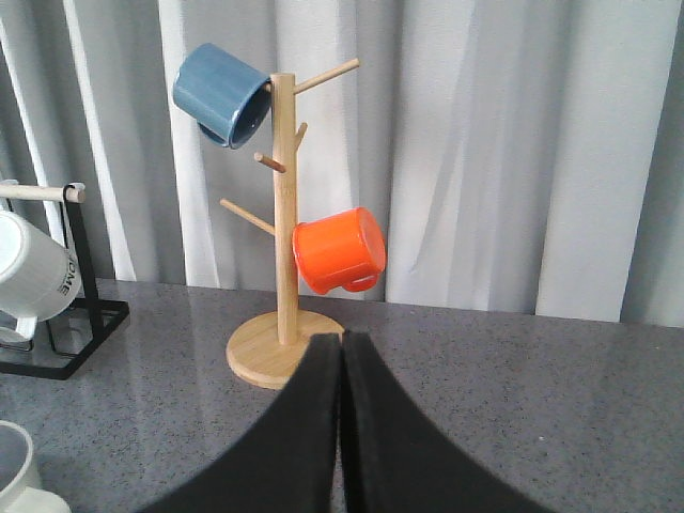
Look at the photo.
Depth-wise, which is further back, the surface at (385,383) or the surface at (454,373)?
=> Looking at the surface at (385,383) and the surface at (454,373), the one further back is the surface at (454,373).
So how far away from us is the surface at (174,414) in this picture?
=> The camera sees the surface at (174,414) at a depth of 0.485 metres.
how far the surface at (507,309) from the surface at (174,414)
=> The distance from the surface at (507,309) to the surface at (174,414) is 0.412 metres.
